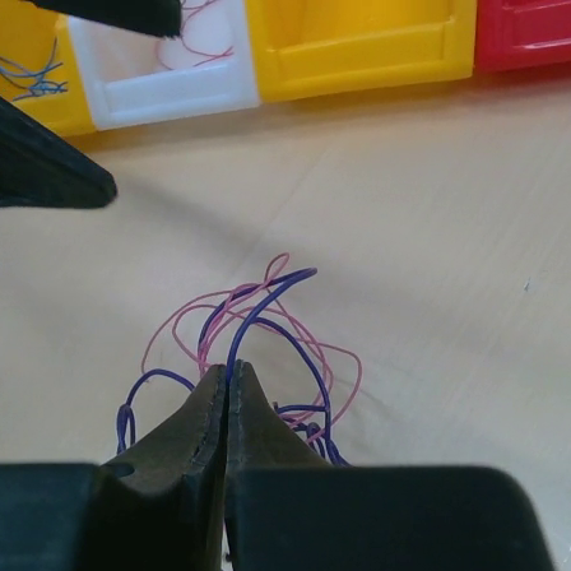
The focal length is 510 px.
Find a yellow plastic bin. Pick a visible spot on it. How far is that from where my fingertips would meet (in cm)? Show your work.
Where the fingertips would meet: at (232, 374), depth ≈ 14.9 cm
Yellow plastic bin: at (316, 47), depth ≈ 28.0 cm
Forward = object depth - fingertip depth = 28.0 - 14.9 = 13.1 cm
Right of the fingertips ≈ 4.3 cm
Down from the fingertips ≈ -16.6 cm
Distance = sqrt(forward^2 + right^2 + down^2) = sqrt(13.1^2 + 4.3^2 + (-16.6)^2) = 21.6 cm
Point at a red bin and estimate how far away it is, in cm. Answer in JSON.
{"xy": [520, 32], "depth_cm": 24.5}
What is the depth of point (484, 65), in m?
0.257
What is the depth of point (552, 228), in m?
0.239
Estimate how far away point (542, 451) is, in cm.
20.1
